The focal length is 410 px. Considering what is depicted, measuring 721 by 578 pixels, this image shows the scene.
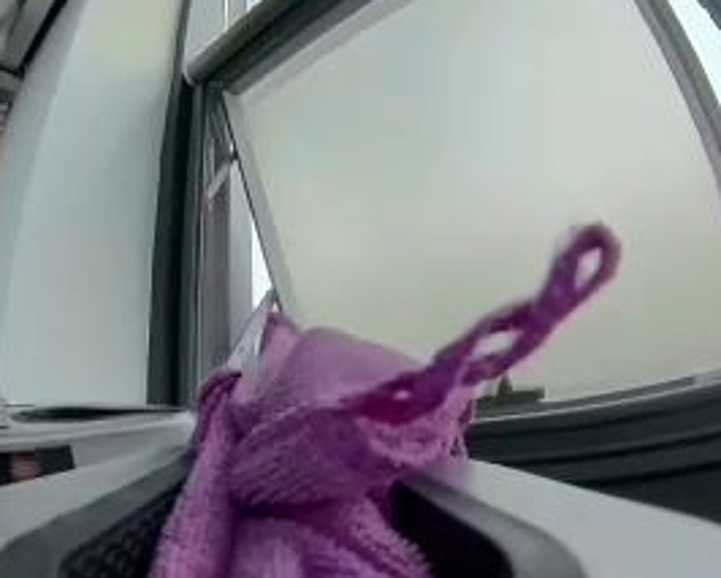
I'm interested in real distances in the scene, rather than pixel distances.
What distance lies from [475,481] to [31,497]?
0.088 meters

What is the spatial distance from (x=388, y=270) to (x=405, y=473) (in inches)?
22.17

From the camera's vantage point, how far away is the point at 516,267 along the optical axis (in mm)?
549

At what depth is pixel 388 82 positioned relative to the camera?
64.5 centimetres

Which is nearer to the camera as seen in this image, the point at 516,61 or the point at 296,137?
the point at 516,61

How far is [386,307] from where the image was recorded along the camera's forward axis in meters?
0.643

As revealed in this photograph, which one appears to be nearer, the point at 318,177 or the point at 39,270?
the point at 39,270

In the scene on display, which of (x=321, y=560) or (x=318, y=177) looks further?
(x=318, y=177)

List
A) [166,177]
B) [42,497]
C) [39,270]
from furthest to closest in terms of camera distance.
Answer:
[166,177] > [39,270] > [42,497]

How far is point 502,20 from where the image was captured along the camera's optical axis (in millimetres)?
541

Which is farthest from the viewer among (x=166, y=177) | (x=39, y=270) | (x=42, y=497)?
(x=166, y=177)

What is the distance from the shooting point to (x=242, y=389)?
0.096 meters

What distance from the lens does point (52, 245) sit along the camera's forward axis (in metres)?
0.527

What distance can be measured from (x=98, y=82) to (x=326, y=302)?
1.994 feet

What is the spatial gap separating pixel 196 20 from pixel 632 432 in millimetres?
1125

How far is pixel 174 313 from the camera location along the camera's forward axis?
664mm

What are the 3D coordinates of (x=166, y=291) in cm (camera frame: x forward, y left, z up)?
(66.0, 33.4, -1.0)

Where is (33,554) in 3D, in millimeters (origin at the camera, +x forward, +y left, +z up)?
(48, 49, -45)

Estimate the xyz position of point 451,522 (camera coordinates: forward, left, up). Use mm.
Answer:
(73, -18, -43)

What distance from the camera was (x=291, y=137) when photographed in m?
0.756

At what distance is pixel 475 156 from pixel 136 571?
603 mm

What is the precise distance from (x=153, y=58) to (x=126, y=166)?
29.1 cm

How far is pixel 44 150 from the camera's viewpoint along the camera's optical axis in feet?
1.728
